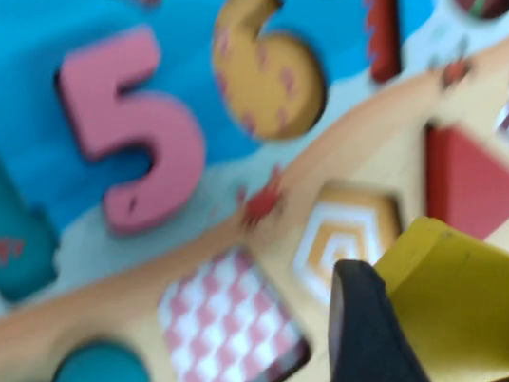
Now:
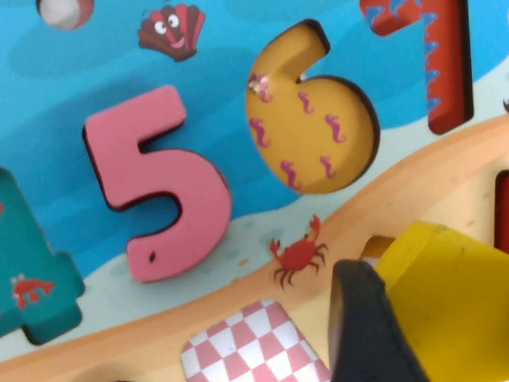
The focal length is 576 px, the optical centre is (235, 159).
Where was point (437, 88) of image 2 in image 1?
[375, 43]
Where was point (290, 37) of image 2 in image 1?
out of view
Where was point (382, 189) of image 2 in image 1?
[333, 137]
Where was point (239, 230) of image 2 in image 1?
[210, 178]
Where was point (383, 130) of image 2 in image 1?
[330, 83]
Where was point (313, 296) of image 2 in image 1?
[278, 238]
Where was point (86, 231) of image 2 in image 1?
[59, 184]
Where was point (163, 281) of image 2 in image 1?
[139, 231]
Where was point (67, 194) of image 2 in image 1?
[37, 145]
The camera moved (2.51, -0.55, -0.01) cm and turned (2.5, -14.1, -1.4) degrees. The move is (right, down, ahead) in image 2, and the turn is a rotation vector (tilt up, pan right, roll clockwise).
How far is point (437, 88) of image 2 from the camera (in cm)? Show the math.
Match in image 1: (375, 43)
Lens distortion: small
With the camera's turn undone = (375, 43) rotated by (-2.5, 14.1, 1.4) degrees = (539, 65)
Parallax in x = 539 - 437 = 102 px
Pixels from centre = 539 - 235 = 304 px
Depth = (focal length * move right - pixels from centre * move ahead) / parallax = (576 * 2.51 - 304 * (-0.01)) / 102 = (1445.76 - (-3.04)) / 102 = 1448.8 / 102 = 14.2 cm
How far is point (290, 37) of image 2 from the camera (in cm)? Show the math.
Match in image 1: out of view, so can't triangulate
Estimated depth ≈ 13.5 cm
